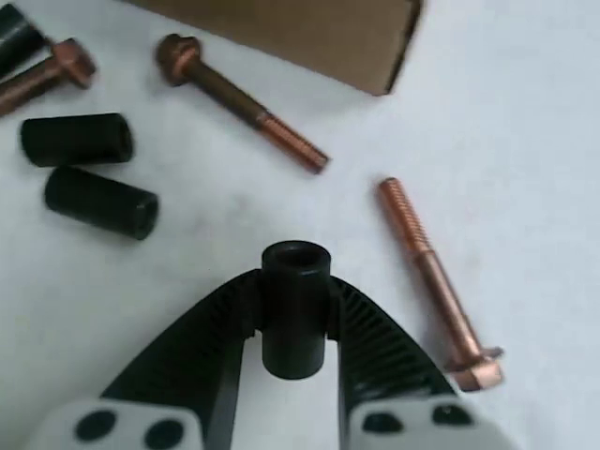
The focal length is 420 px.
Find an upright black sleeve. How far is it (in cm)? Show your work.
Location: (295, 304)
Endpoints: (296, 241), (296, 379)
Size in pixels = 379 − 241 = 138 px
Actual size ≈ 4.2 cm
Depth = focal length × actual size ÷ size in pixels = 420 × 4.2 ÷ 138 = 12.8 cm
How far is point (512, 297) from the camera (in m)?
0.154
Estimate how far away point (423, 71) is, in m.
0.174
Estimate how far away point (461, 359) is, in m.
0.138
